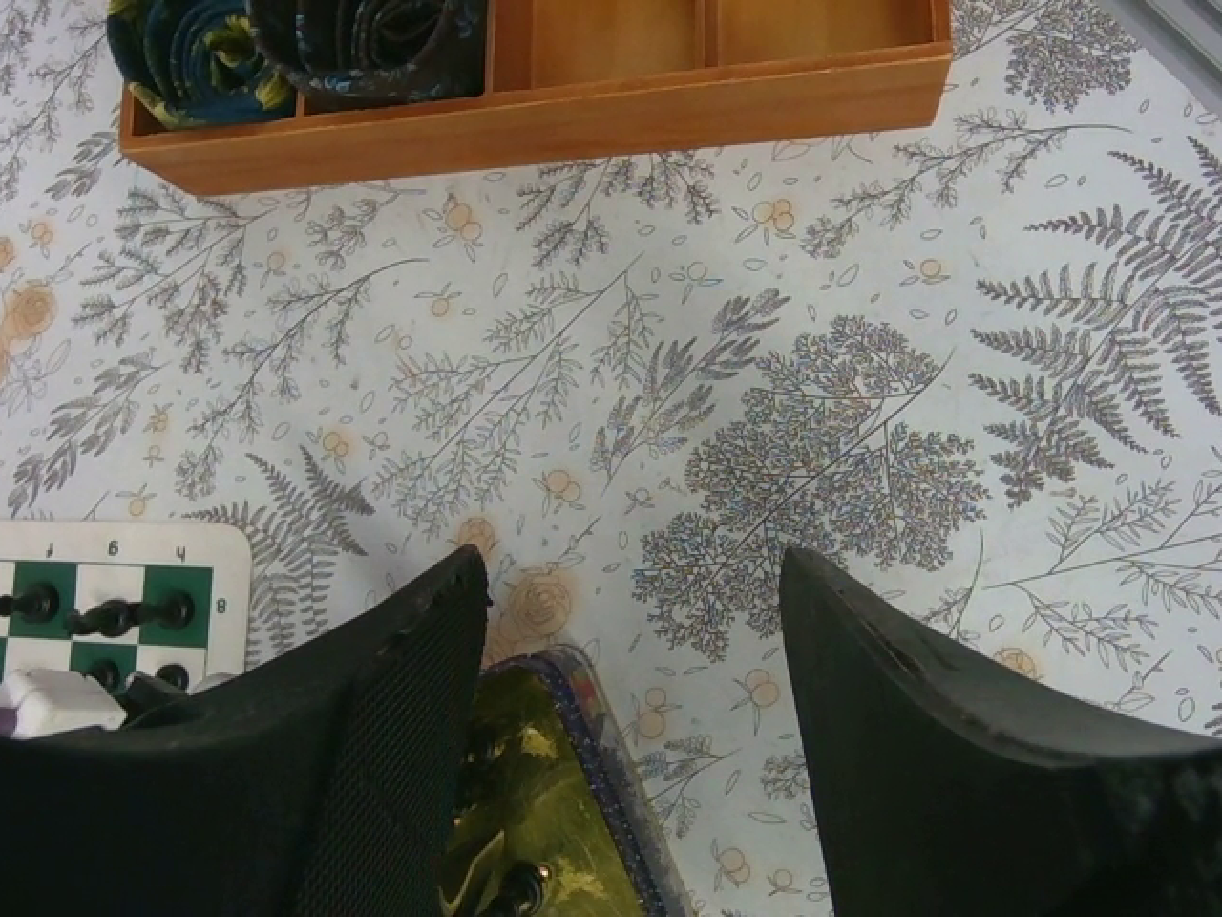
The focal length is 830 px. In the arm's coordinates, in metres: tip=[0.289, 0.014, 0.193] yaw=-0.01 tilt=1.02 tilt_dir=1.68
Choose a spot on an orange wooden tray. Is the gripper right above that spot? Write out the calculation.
Orange wooden tray: pixel (531, 125)
Spot straight below the gripper: (738, 572)
Error right in the image ~ -0.076 m
Error up in the image ~ 0.182 m
Image right, in the arm's axes = (cos(yaw), sin(yaw)) = (cos(-0.01), sin(-0.01)) = (1.000, -0.010)
Image up, in the arm's axes = (-sin(yaw), cos(yaw)) = (0.010, 1.000)
Move = error right * image right + error up * image up = -0.076 * (1.000, -0.010) + 0.182 * (0.010, 1.000) = (-0.074, 0.183) m
Goal = tip + move = (0.289, 0.014) + (-0.074, 0.183) = (0.215, 0.197) m
Distance to move = sqrt((-0.074)**2 + 0.183**2) = 0.197 m
Lined up (within 0.02 m)? 0.197 >= 0.02, so no
